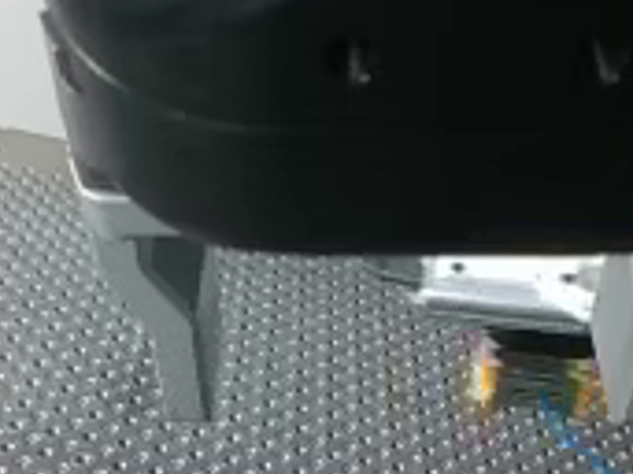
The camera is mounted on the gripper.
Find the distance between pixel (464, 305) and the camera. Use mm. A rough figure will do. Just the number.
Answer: 486
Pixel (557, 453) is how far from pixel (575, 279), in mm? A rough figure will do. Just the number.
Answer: 262
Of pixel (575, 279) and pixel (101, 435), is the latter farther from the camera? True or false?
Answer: true
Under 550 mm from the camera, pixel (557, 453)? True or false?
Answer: false
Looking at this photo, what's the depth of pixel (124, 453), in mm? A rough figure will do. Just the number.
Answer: 618
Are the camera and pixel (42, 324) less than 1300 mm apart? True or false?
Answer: true
